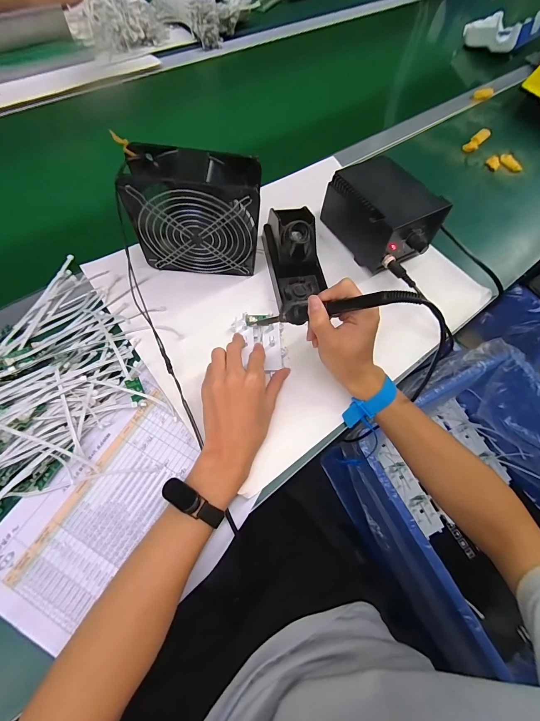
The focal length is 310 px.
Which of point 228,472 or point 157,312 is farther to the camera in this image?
point 157,312

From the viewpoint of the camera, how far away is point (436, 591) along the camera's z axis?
46.7 cm

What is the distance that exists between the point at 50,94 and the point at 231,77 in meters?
0.915

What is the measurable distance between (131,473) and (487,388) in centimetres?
72.2

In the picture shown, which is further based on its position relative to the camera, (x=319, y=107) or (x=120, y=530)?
(x=319, y=107)

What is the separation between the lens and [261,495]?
34.3cm

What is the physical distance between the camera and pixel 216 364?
34.4cm

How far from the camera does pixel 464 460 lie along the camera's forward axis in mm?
349

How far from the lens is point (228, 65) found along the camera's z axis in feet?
3.960

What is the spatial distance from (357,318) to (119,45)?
788 mm

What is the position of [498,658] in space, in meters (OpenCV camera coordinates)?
(0.310, 0.404, 0.421)

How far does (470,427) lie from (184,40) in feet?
3.678

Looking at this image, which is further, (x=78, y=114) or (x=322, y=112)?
(x=322, y=112)

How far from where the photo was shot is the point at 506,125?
2.167 ft

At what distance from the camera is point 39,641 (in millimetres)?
275

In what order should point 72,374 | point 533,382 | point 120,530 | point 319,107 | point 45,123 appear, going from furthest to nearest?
point 319,107
point 45,123
point 533,382
point 72,374
point 120,530

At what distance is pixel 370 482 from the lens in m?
0.529

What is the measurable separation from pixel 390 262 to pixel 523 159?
0.465 meters

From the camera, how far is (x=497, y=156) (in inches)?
24.21

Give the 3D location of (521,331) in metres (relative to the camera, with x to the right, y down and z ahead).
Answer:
(0.873, -0.100, 1.077)

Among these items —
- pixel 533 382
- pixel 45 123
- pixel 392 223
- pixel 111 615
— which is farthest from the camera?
pixel 45 123

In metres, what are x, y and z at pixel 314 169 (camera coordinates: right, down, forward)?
(0.085, -0.365, 0.595)

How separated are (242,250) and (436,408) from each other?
0.651 metres
